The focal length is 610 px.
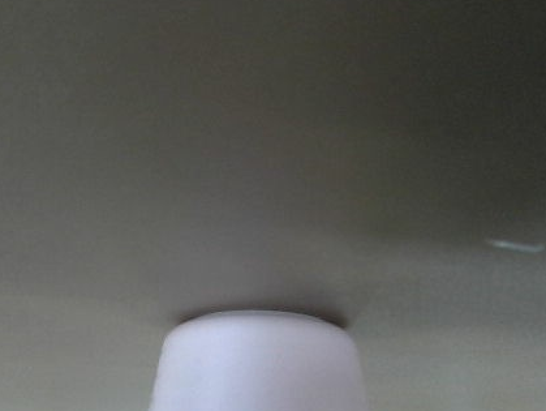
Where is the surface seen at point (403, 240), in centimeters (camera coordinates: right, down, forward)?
(2.4, 0.7, 11.5)

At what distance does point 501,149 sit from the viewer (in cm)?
8.3

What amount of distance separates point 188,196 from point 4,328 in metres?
0.128

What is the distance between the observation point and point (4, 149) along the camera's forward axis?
0.084 meters

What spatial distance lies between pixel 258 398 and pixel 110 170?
0.076m

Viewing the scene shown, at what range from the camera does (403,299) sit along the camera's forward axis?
0.153 metres

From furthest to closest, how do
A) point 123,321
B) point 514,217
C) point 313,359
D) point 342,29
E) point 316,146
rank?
1. point 123,321
2. point 313,359
3. point 514,217
4. point 316,146
5. point 342,29

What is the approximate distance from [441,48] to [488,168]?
0.099ft

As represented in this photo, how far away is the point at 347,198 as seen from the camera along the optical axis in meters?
0.099

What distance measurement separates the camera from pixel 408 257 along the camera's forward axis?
0.406 ft

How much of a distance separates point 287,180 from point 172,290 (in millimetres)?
68

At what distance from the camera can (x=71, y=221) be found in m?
0.108

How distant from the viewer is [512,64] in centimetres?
6.6

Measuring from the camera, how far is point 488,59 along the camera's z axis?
6.5 centimetres

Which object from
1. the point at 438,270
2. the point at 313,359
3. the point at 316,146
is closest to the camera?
the point at 316,146

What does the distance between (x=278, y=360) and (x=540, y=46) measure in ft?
0.344

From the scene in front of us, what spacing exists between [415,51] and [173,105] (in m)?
0.029

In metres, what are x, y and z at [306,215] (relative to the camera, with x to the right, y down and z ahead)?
(0.006, 0.002, 0.105)

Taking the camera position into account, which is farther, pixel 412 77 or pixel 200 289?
pixel 200 289

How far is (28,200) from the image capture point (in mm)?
100

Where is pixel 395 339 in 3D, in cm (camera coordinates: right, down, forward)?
(3.9, 4.3, 19.8)

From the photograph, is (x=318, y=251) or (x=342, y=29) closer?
(x=342, y=29)

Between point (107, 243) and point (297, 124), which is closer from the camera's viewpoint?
point (297, 124)
